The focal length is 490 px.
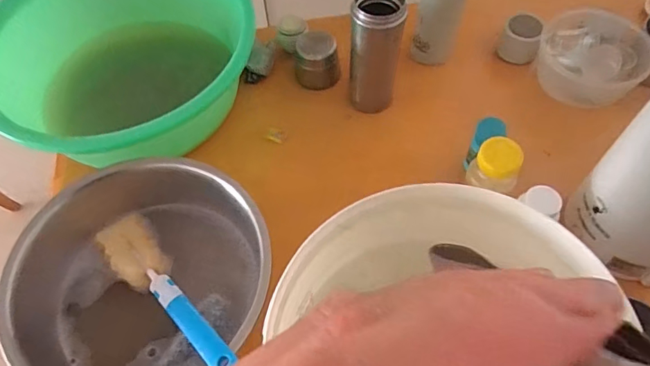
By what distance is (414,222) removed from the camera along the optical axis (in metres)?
0.402

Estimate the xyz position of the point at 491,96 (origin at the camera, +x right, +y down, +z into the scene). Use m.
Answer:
(0.275, -0.144, 0.812)

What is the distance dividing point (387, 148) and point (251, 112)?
213 mm

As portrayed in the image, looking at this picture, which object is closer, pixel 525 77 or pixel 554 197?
pixel 554 197

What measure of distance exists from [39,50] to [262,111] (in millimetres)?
335

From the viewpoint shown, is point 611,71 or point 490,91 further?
point 490,91

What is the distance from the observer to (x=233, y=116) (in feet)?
2.440

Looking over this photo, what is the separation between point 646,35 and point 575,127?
16.0 cm

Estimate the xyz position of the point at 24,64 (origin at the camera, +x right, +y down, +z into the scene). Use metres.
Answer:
(-0.426, -0.167, 0.697)

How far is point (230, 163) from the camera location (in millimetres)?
716

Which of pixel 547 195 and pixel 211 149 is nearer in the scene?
pixel 547 195

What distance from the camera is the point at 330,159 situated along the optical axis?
74.0cm

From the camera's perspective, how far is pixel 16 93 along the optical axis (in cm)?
67.5

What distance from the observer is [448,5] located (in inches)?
28.77

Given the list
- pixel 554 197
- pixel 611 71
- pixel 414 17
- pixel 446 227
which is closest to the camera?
pixel 446 227

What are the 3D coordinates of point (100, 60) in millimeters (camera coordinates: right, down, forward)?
(-355, -194, 779)

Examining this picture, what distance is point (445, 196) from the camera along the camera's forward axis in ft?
1.301

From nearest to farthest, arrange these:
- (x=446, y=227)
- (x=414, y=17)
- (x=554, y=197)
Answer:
1. (x=446, y=227)
2. (x=554, y=197)
3. (x=414, y=17)

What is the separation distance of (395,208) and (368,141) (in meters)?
0.359

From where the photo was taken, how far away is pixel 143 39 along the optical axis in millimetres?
804

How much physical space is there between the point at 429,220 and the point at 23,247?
0.435 metres

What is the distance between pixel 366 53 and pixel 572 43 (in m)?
0.320

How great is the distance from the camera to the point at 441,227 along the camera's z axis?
1.319 ft
